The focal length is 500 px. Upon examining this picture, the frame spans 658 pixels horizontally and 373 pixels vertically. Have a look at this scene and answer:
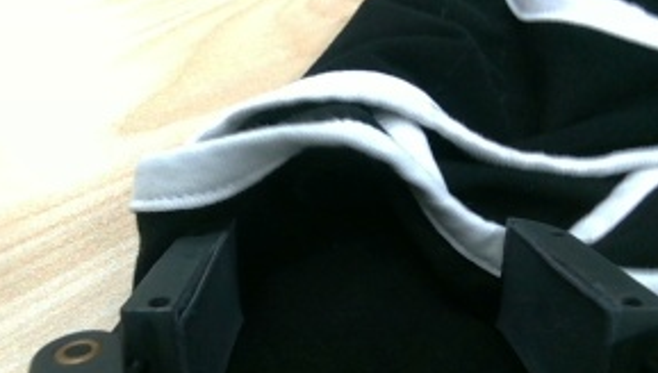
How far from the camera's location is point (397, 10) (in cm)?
17.4

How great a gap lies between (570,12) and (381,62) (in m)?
0.083

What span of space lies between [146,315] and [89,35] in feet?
0.417

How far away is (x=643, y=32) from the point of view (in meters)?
0.182

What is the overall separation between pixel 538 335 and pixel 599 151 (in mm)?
81

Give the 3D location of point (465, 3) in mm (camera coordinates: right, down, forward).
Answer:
(50, -67, 185)

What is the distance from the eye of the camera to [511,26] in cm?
18.2

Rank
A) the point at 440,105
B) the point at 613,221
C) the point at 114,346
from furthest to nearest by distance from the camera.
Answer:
1. the point at 440,105
2. the point at 613,221
3. the point at 114,346

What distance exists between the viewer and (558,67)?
0.168 m

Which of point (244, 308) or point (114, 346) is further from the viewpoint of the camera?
point (244, 308)

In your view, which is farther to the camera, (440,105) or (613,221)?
(440,105)

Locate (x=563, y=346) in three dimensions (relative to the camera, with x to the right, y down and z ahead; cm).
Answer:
(3.7, 2.5, 7.6)

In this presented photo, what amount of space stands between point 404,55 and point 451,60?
1.6 centimetres

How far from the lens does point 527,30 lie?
0.180 meters

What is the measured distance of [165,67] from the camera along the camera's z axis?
6.18 inches

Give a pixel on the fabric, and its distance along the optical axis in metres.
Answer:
(552, 139), 0.142 metres

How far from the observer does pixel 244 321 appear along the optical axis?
9.7 centimetres

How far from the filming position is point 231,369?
0.091 m
